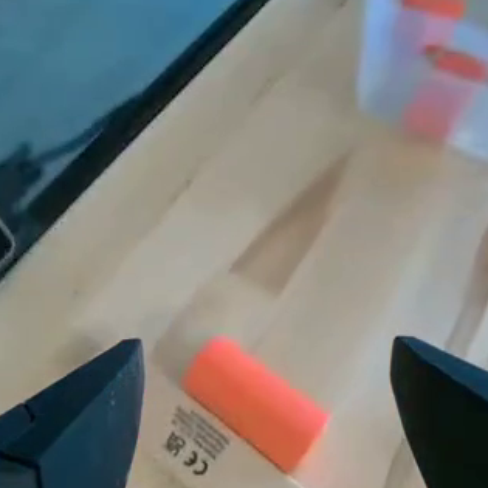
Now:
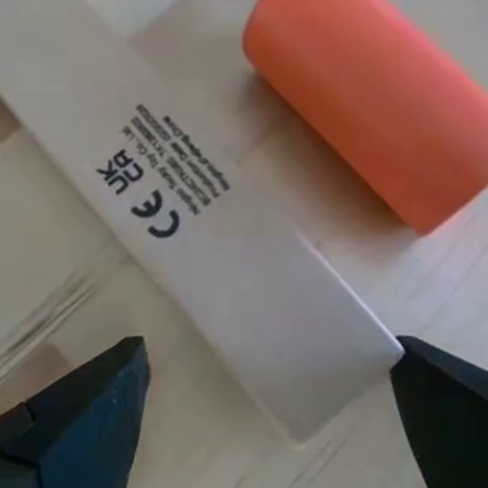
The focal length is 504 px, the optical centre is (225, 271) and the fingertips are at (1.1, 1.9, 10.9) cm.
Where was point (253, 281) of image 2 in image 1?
out of view
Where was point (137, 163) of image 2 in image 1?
[181, 438]
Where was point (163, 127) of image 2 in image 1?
[191, 417]
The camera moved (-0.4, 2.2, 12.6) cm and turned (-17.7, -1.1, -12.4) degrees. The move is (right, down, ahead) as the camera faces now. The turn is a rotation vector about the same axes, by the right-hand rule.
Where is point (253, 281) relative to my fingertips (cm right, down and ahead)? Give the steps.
Match in image 1: out of view, so can't triangulate
Estimated depth ≈ 10.4 cm
Right of the camera = (x - centre x) * depth / focal length = (253 - 225) * 10.4 / 504 = 0.6 cm
Down from the camera = (y - centre y) * depth / focal length = (281 - 271) * 10.4 / 504 = 0.2 cm
From the fingertips = (right, down, depth) - fingertips = (0.6, 0.2, 10.4) - (1.1, 1.9, 10.9) = (-0.5, -1.7, -0.5) cm
Is that point where the fingertips would close? maybe
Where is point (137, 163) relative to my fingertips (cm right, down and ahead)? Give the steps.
Match in image 1: (181, 438)
Lens distortion: small
Without the rotation = (181, 438) rotated by (17.7, 1.1, 12.4) degrees = (176, 266)
Parallax in y = 266 - 163 = 103 px
Pixels from centre = 266 - 271 = -5 px
Depth = (focal length * move down - pixels from centre * move ahead) / parallax = (504 * 2.2 - (-5) * 12.6) / 103 = (1108.8 - (-63)) / 103 = 1171.8 / 103 = 11.4 cm
Right of the camera = (x - centre x) * depth / focal length = (137 - 225) * 11.4 / 504 = -2.0 cm
Down from the camera = (y - centre y) * depth / focal length = (163 - 271) * 11.4 / 504 = -2.4 cm
From the fingertips = (right, down, depth) - fingertips = (-2.0, -2.4, 11.4) - (1.1, 1.9, 10.9) = (-3.1, -4.3, 0.5) cm
Is that point where the fingertips would close? no
